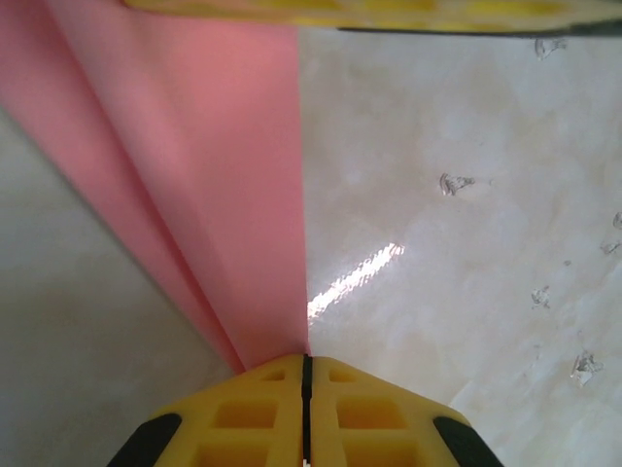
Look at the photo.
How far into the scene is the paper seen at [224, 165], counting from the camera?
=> 82 millimeters
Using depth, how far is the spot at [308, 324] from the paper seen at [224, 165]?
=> 43 millimeters
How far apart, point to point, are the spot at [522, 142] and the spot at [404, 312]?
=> 63 millimeters
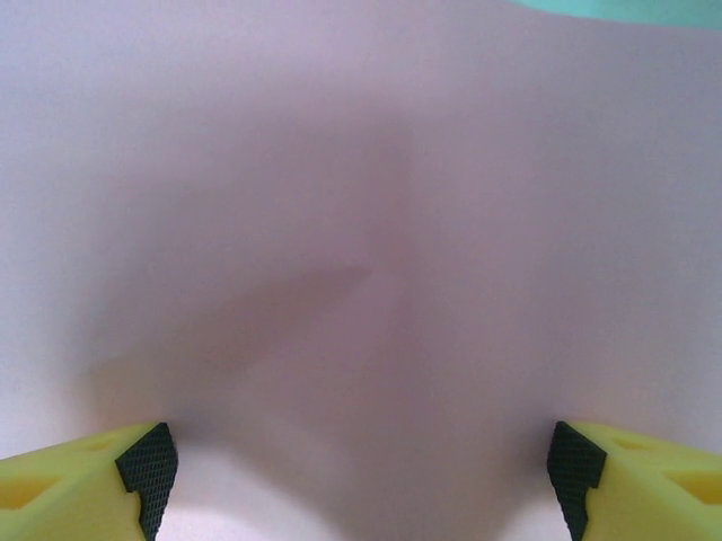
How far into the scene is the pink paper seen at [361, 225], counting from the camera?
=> 85 millimeters
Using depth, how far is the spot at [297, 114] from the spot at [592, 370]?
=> 78 millimeters
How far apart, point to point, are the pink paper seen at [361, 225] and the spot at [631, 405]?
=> 68 millimeters
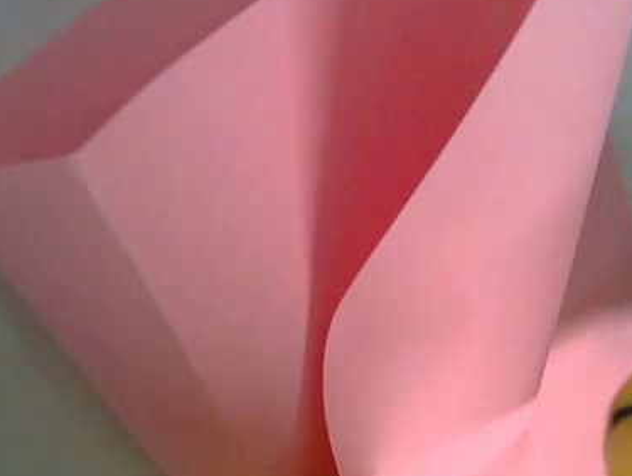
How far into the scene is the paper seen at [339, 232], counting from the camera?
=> 76 millimeters
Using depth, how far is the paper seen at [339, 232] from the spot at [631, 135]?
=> 70 millimeters
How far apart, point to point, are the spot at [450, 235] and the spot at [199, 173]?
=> 35 millimeters
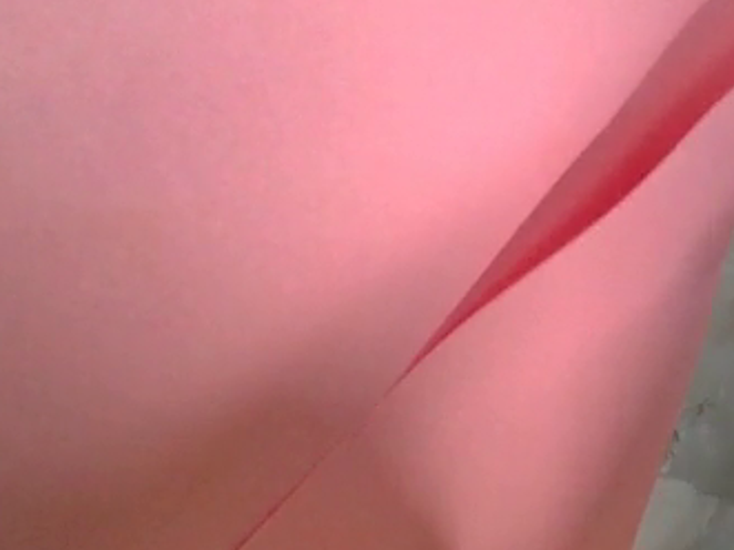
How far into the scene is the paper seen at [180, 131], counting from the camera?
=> 60 millimeters
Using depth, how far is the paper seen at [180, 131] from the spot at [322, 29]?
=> 13 millimeters
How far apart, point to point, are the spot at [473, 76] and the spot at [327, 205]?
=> 18 millimeters
